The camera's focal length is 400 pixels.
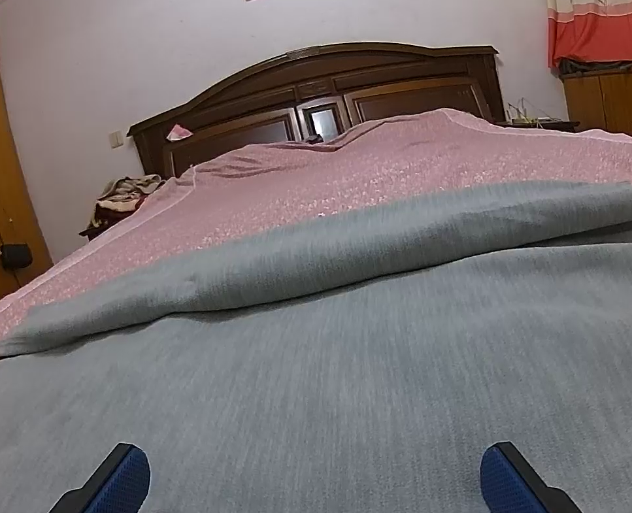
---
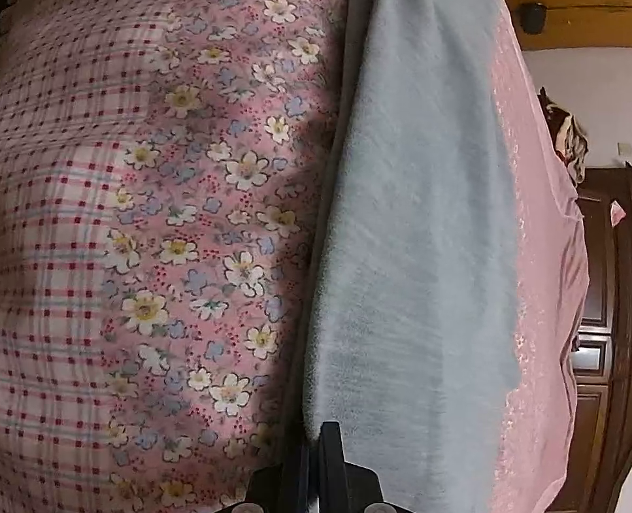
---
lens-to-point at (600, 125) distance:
2.20 meters.
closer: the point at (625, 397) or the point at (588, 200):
The point at (625, 397).
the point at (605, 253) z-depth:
2.04 meters.
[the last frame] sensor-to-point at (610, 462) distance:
1.74 meters.
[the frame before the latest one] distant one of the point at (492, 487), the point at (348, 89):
The point at (348, 89).
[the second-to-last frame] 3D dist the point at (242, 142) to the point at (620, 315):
2.49 meters.
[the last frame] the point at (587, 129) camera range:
2.26 meters.
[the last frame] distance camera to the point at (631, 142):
2.05 meters.
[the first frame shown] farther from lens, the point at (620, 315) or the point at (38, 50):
The point at (38, 50).
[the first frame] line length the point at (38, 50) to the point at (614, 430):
3.62 meters.
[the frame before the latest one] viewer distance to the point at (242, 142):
2.45 meters.
